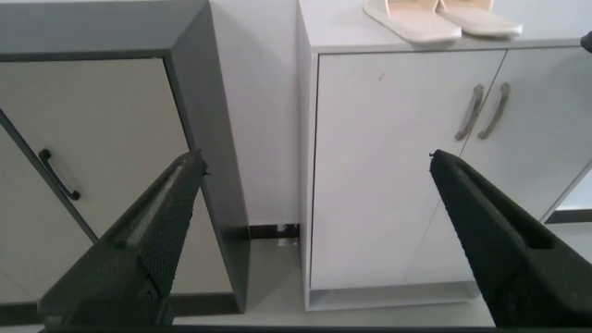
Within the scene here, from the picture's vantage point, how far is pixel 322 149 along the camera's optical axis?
0.464 m

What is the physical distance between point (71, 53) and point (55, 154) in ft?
0.568

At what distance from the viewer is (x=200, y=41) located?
47.9 cm

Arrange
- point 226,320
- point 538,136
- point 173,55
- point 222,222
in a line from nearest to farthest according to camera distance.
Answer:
point 173,55 → point 538,136 → point 222,222 → point 226,320

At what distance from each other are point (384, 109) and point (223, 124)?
351 millimetres

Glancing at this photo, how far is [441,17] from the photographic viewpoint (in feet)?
1.305

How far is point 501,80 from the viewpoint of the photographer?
1.292 ft

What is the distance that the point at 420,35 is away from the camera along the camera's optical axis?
34.8 cm

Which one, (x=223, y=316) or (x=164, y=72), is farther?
(x=223, y=316)

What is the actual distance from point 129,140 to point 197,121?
10.0 centimetres

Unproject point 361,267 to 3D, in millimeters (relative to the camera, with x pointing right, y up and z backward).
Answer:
(151, -222, -694)

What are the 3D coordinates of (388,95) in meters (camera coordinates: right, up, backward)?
(0.125, 0.101, -0.403)

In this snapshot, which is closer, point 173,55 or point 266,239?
point 173,55

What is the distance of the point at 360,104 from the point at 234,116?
0.368 metres

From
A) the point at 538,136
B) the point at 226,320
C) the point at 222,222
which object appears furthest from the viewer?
the point at 226,320

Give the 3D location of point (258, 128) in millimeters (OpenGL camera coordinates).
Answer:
(-88, 103, -721)

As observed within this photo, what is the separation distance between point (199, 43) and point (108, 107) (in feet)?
0.552

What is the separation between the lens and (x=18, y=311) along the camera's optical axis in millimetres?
777

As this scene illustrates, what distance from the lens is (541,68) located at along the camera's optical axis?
0.386m

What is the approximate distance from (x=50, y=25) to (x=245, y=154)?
0.443 m

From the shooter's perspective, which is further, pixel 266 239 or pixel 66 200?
pixel 266 239

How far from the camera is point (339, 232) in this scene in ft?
1.995

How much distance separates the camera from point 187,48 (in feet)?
1.377
